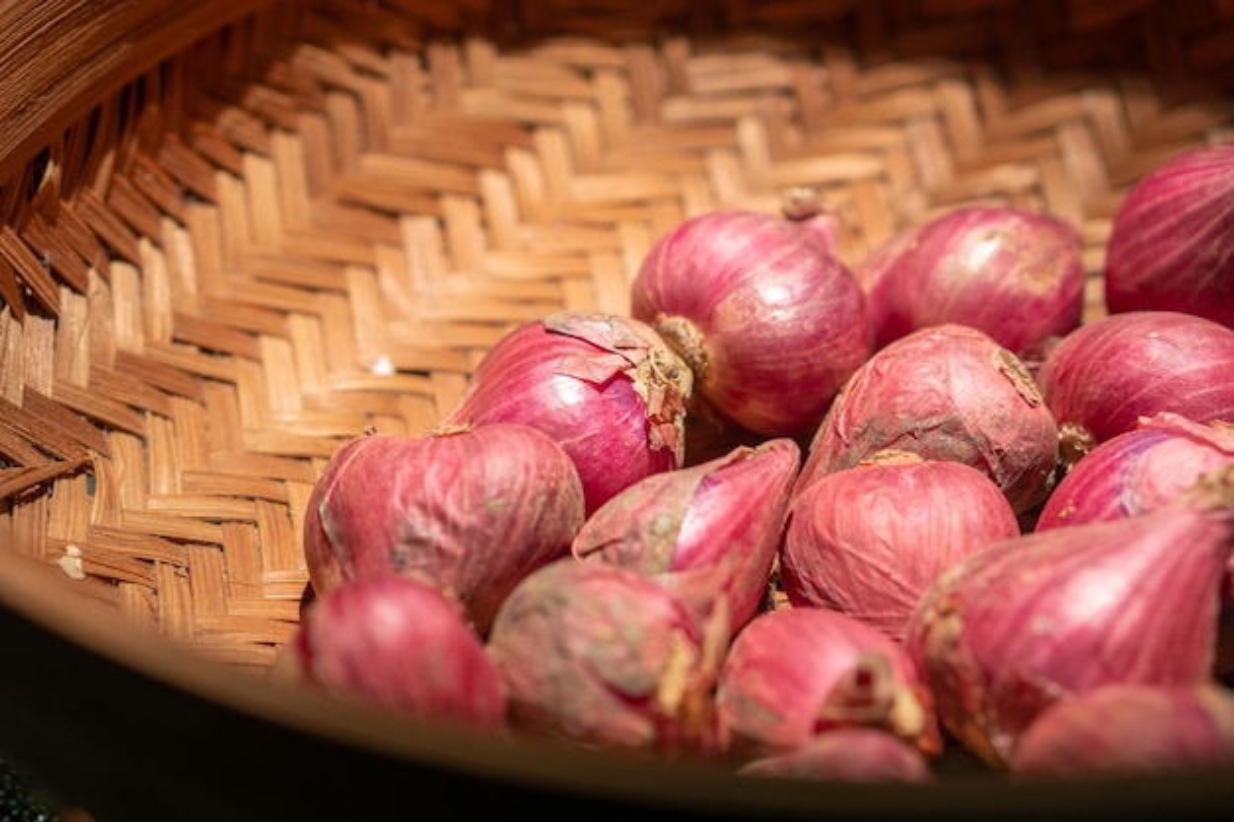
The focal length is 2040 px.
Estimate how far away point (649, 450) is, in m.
0.285
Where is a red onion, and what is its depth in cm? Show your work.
Pixel: (444, 511)
Edge pixels: (304, 523), (582, 499)
Span in pixels = √((582 - 304)² + (523 - 499)²) = 279 px
Real span ≈ 3.5 cm
Depth = focal length × real span / span in pixels = 2040 × 3.5 / 279 = 25.6 cm
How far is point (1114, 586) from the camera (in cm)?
22.8
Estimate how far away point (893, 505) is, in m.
0.263
